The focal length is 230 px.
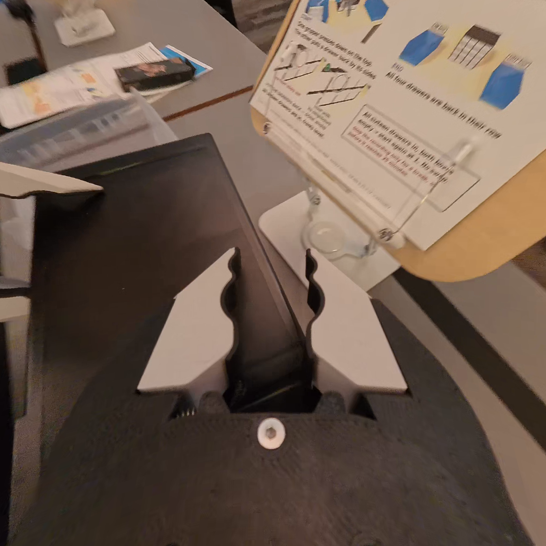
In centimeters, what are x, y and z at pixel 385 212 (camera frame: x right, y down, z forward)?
(10.7, -5.8, 22.2)

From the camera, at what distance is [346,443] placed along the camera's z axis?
0.158 ft

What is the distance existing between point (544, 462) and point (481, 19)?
461mm

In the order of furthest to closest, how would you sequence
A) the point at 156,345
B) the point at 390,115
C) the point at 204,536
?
the point at 390,115 > the point at 156,345 > the point at 204,536

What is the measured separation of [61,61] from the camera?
28.13 inches

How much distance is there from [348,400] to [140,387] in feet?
0.185

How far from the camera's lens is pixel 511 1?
16.2 cm

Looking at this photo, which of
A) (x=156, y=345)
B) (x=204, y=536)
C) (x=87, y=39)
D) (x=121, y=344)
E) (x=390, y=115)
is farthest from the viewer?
(x=87, y=39)

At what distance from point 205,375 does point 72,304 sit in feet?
0.452

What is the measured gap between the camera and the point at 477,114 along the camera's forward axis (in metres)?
0.180

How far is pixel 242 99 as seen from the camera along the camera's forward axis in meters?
0.605

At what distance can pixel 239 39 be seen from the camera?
732 millimetres

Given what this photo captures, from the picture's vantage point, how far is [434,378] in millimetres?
64

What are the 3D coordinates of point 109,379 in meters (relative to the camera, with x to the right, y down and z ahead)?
(-0.045, 0.029, 0.064)

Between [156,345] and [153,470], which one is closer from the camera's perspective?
[153,470]

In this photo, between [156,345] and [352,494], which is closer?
[352,494]

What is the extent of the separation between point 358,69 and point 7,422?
60.7 cm

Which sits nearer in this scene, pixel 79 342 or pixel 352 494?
pixel 352 494

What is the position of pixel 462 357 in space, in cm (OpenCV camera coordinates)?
(26.9, 11.9, 32.9)

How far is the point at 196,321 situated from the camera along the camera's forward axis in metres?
0.082

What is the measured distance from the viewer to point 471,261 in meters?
0.193

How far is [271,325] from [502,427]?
367mm

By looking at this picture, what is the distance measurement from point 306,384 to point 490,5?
0.294 m
